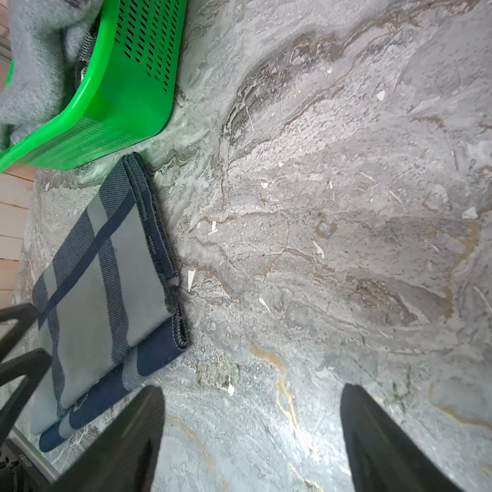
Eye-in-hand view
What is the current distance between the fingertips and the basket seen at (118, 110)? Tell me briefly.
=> The fingertips are 0.287 meters from the basket seen at (118, 110).
